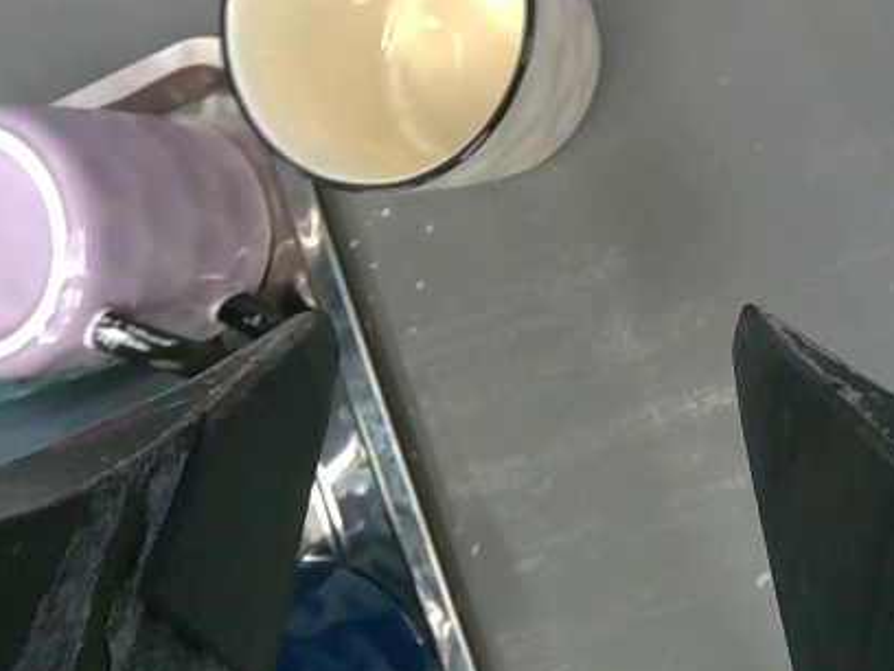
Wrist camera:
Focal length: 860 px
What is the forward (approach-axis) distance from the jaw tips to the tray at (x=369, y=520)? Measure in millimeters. ~37 millimeters
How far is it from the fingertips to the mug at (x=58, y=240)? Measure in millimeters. ~170 millimeters
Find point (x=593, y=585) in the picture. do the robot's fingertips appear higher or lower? higher
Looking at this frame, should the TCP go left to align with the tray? yes
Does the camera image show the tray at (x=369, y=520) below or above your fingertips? below
